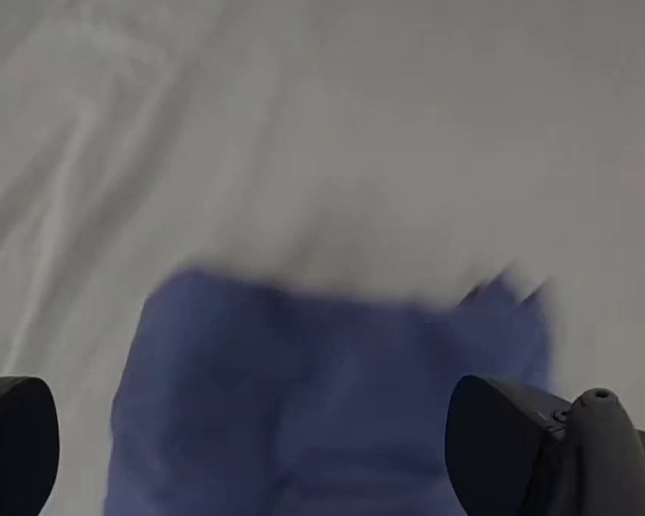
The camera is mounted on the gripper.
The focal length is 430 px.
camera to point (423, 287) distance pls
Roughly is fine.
The depth is 259mm.

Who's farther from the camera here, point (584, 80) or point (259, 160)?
Point (584, 80) is deeper.

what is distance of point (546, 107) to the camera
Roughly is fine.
348mm or so.

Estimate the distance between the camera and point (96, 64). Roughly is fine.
I'd estimate 326mm.

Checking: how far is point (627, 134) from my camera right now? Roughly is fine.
Roughly 345mm from the viewpoint.

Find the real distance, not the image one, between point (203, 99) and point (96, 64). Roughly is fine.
Around 122mm.

